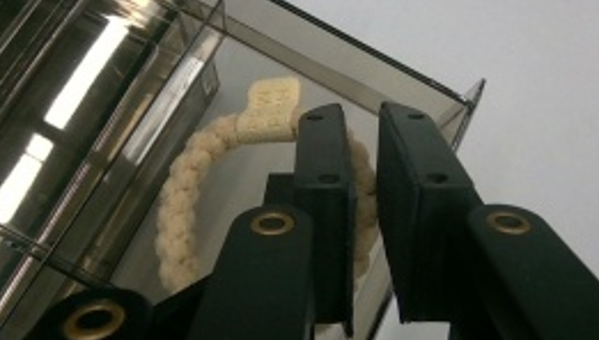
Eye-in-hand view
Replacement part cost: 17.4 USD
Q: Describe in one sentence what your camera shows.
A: A black two-fingered gripper reaches over a cream-coloured braided ring with a fabric tab, lying in a clear, smoky plastic container on a pale surface.
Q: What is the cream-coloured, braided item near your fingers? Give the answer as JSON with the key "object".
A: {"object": "braided rope ring with a fabric tab"}
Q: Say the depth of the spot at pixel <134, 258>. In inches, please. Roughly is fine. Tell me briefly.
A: 8 in.
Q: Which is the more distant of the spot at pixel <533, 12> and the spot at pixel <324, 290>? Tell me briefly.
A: The spot at pixel <533, 12> is more distant.
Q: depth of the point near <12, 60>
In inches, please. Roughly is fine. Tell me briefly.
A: 4 in or so.
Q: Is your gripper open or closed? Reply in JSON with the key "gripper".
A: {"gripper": "open"}
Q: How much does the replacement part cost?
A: 17.4 USD
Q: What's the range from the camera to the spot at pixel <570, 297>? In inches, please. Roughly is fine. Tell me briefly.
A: Approximately 2 in.
